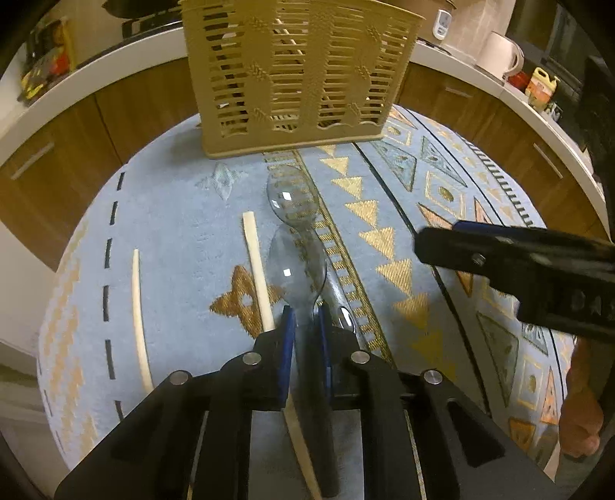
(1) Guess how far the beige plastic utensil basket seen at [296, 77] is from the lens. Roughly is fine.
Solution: 139 millimetres
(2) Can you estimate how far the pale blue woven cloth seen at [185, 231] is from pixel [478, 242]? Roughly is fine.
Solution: 173 millimetres
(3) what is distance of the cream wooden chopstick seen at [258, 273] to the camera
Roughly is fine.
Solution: 139 millimetres
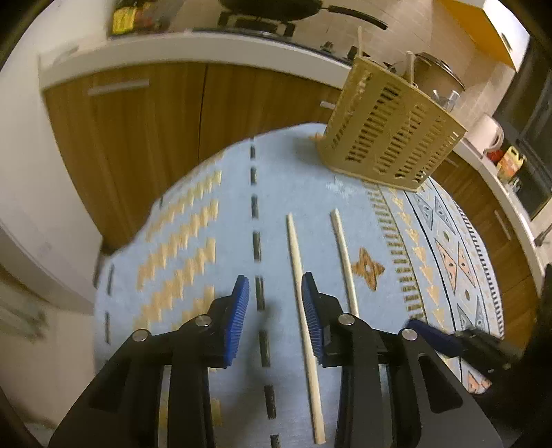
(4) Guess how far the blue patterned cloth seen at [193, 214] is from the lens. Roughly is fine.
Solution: 173 millimetres
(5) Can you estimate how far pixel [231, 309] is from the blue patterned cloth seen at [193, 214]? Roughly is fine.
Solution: 109 millimetres
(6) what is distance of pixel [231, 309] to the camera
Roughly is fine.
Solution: 89 millimetres
